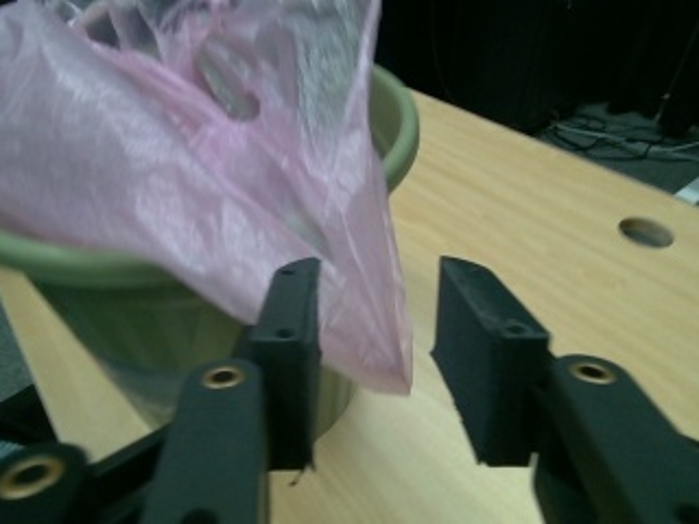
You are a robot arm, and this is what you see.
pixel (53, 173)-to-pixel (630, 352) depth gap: 19.8 centimetres
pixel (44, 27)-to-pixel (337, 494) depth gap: 10.7 centimetres
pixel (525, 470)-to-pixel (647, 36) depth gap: 166.9 centimetres
